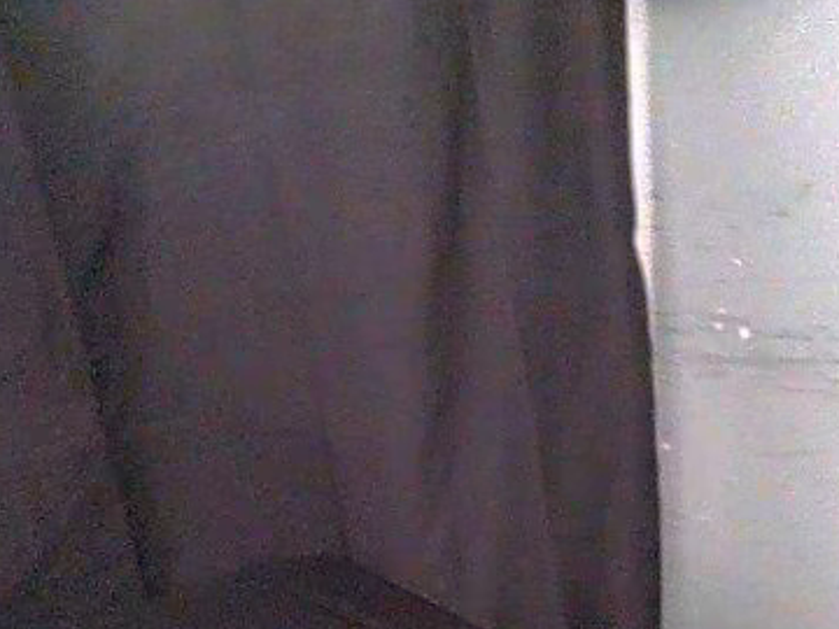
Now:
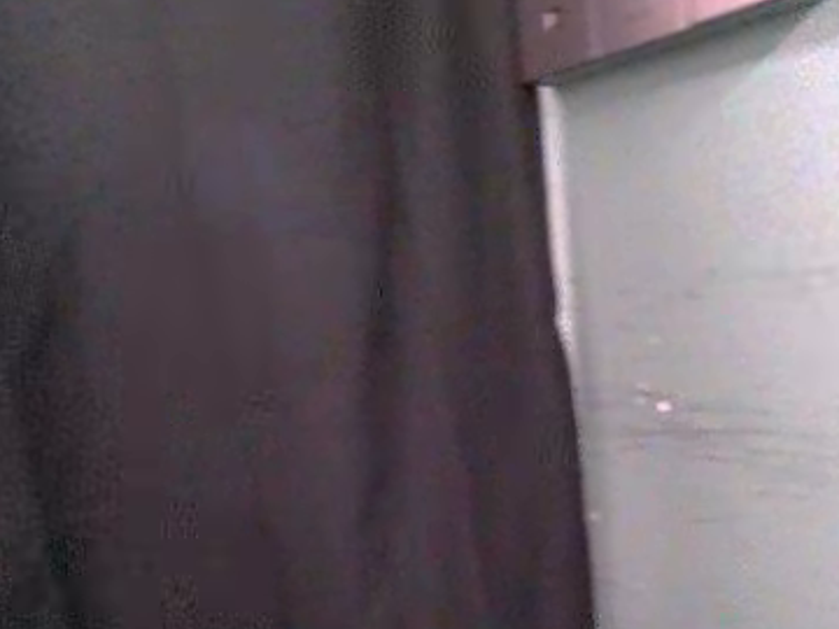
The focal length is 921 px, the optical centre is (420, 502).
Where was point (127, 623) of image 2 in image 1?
[188, 540]
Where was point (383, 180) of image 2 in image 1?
[455, 85]
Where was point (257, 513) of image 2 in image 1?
[318, 433]
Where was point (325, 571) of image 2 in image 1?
[385, 494]
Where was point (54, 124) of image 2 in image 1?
[114, 24]
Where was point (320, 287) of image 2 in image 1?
[386, 200]
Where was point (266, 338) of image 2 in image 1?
[330, 254]
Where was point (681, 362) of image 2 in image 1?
[765, 285]
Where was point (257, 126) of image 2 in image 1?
[324, 26]
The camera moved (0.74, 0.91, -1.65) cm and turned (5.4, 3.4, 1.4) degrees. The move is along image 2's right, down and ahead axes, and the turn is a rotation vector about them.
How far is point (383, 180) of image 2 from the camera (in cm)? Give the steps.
Same point in image 1: (455, 85)
Lens distortion: small
With the camera's turn undone = (455, 85) rotated by (-5.4, -3.4, -1.4) degrees = (391, 186)
Disparity in x = 391 - 383 = 8 px, too small to triangulate
Depth by eye ~ 82.7 cm
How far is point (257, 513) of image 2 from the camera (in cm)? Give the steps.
Same point in image 1: (318, 433)
Lens distortion: small
With the camera's turn undone = (318, 433) rotated by (-5.4, -3.4, -1.4) degrees = (262, 523)
Disparity in y = 523 - 513 = 10 px
Pixels from centre = 523 - 502 = 21 px
Depth = (focal length * move down - pixels from centre * move ahead) / disparity = (921 * 0.91 - 21 * (-1.65)) / 10 = (838.11 - (-34.65)) / 10 = 872.76 / 10 = 87.3 cm
